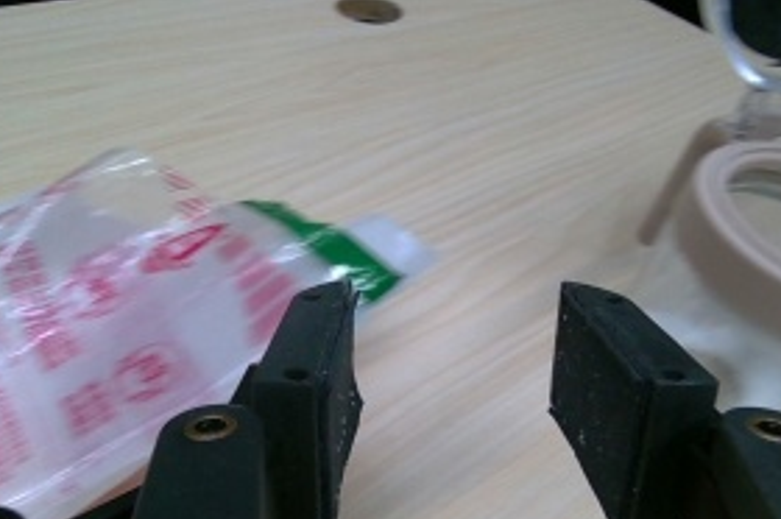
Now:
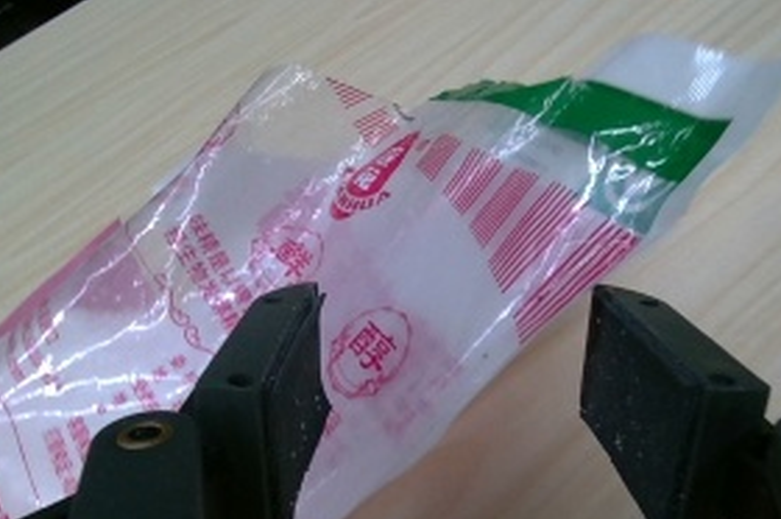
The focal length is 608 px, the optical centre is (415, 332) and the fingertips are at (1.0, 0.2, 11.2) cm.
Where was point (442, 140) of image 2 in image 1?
[241, 237]
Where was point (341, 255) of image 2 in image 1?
[142, 299]
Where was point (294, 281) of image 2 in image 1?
[98, 309]
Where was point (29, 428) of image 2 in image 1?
out of view
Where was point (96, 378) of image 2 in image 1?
out of view
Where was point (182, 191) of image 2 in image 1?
[17, 219]
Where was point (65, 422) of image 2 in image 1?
out of view
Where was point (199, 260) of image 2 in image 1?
[16, 277]
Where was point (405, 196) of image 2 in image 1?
[204, 269]
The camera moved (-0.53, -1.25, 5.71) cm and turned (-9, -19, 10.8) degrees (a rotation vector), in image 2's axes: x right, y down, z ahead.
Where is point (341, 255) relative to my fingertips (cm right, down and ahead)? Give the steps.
Same point in image 1: (142, 299)
Lens distortion: small
Without the rotation = (142, 299) rotated by (9, 19, -10.8) degrees = (347, 239)
Shift in y = 239 - 255 = -16 px
Pixels from centre = 239 - 332 = -93 px
Depth = (focal length * move down - pixels from centre * move ahead) / shift = (608 * (-1.25) - (-93) * 5.71) / (-16) = (-760 - (-531.03)) / (-16) = -228.97 / (-16) = 14.3 cm
Right of the camera = (x - centre x) * depth / focal length = (341 - 415) * 14.3 / 608 = -1.7 cm
Down from the camera = (y - centre y) * depth / focal length = (255 - 332) * 14.3 / 608 = -1.8 cm
Offset = (right, down, depth) - fingertips = (-1.7, -1.8, 14.3) - (1.0, 0.2, 11.2) = (-2.7, -2.0, 3.1) cm
If I closed now, would that point be between the fingertips? no
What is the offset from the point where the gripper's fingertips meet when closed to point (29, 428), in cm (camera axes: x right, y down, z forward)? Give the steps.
Same point in image 1: out of view, so can't triangulate
Depth by eye ≈ 13.3 cm
Right of the camera = (x - centre x) * depth / focal length = (29 - 415) * 13.3 / 608 = -8.4 cm
Down from the camera = (y - centre y) * depth / focal length = (428 - 332) * 13.3 / 608 = 2.1 cm
Offset = (right, down, depth) - fingertips = (-8.4, 2.1, 13.3) - (1.0, 0.2, 11.2) = (-9.4, 1.9, 2.1) cm
If I closed now, would that point be between the fingertips? no
